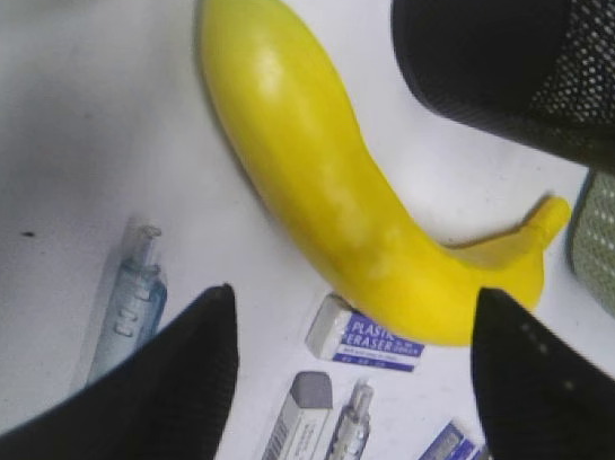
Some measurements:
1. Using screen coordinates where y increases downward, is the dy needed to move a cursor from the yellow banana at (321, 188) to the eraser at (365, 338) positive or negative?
positive
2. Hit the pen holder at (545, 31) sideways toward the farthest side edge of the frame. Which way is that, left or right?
left
